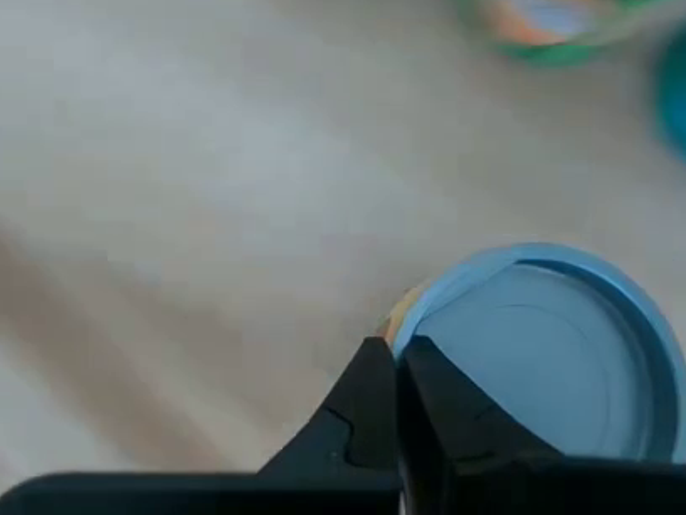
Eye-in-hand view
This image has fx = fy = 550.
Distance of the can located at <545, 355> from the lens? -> The range from the camera to the can located at <545, 355> is 119 mm.
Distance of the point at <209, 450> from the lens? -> The range from the camera to the point at <209, 450> is 295 mm.
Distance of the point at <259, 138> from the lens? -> The range from the camera to the point at <259, 138> is 322 mm.
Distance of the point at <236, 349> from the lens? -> The range from the camera to the point at <236, 349> is 305 mm.
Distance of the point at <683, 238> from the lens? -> The range from the camera to the point at <683, 238> is 202 mm.
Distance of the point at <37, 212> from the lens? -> The range from the camera to the point at <37, 212> is 294 mm.
